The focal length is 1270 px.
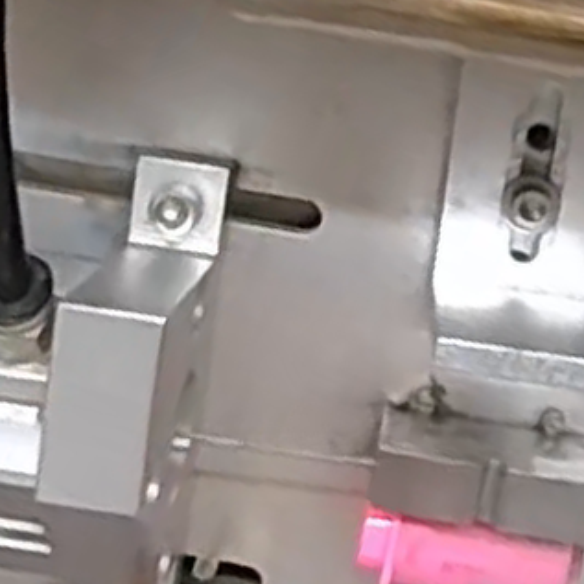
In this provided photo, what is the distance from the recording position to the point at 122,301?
28.5cm

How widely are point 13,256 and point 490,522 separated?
0.116 meters

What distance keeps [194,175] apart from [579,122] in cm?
8.5

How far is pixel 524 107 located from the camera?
10.76 inches

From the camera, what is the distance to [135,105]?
292 mm

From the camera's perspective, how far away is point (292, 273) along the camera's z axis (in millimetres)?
295

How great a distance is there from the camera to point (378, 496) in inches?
10.78

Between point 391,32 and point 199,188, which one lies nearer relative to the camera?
point 391,32

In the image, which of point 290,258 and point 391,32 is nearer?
point 391,32

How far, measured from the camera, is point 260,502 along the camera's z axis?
0.308 meters

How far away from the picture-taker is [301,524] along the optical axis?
308mm

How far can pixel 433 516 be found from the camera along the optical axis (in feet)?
0.902

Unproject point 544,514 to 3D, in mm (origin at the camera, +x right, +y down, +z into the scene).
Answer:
(54, 47, 271)

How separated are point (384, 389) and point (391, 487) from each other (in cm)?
3.0

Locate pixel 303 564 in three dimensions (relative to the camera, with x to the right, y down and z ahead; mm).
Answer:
(3, 65, 310)

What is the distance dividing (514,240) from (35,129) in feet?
0.364

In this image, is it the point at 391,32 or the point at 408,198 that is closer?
the point at 391,32

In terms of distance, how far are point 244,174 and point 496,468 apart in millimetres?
87

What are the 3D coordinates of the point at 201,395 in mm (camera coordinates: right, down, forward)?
(-21, 24, 302)

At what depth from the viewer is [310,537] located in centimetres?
30.9

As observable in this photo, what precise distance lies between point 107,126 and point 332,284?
63mm
